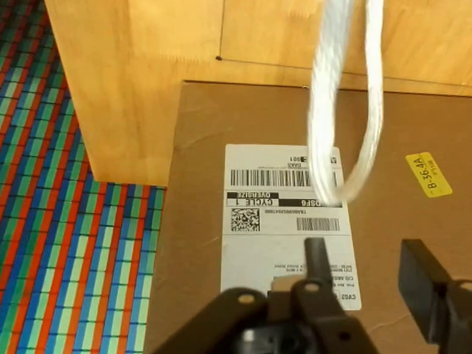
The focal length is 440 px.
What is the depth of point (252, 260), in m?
0.333
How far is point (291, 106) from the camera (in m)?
0.433
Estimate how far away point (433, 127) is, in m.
0.437
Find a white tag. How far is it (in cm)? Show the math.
Location: (275, 215)
Opposite edges: (223, 224), (350, 228)
Size in the image = sqrt((350 - 223)^2 + (228 - 224)^2) = 127 px
Real size: about 10.2 cm
Distance from the camera = focal length * real size / size in the image = 440 * 10.2 / 127 = 35.3 cm
